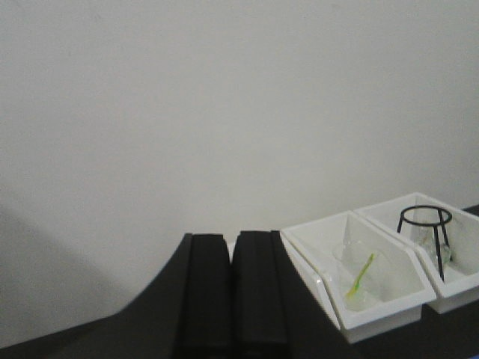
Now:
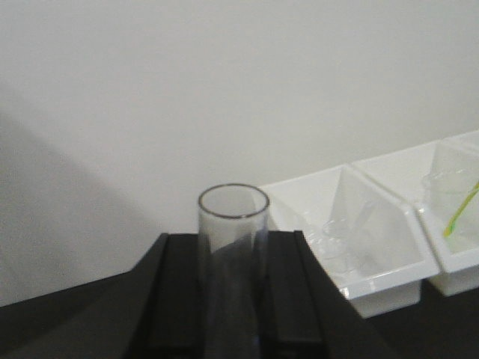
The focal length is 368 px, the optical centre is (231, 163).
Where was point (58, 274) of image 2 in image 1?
[20, 331]
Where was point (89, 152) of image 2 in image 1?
[55, 222]
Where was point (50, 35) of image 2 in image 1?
[25, 123]
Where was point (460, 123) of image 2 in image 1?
[369, 193]
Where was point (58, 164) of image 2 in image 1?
[26, 233]
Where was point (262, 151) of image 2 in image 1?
[209, 217]
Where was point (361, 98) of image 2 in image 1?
[290, 174]
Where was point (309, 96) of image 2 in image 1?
[248, 172]
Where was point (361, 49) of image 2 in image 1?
[290, 136]
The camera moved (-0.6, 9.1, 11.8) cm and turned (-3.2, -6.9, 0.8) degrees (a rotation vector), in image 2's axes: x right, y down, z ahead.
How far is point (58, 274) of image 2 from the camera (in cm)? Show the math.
Same point in image 1: (20, 331)
Lens distortion: small
Corrected for the turn = (20, 331) rotated by (3.2, 6.9, -0.8) degrees = (81, 300)
Shift in y = 300 - 274 = 26 px
Pixels from centre = 300 - 163 = 137 px
Depth = (focal length * move down - pixels from centre * move ahead) / shift = (368 * 9.1 - 137 * 11.8) / 26 = (3348.8 - 1616.6) / 26 = 1732.2 / 26 = 66.6 cm
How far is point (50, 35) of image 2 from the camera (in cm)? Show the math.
Same point in image 1: (25, 123)
Lens distortion: small
Corrected for the turn = (25, 123) rotated by (3.2, 6.9, -0.8) degrees = (78, 107)
Shift in y = 107 - 35 = 72 px
Pixels from centre = 107 - 163 = -56 px
Depth = (focal length * move down - pixels from centre * move ahead) / shift = (368 * 9.1 - (-56) * 11.8) / 72 = (3348.8 - (-660.8)) / 72 = 4009.6 / 72 = 55.7 cm
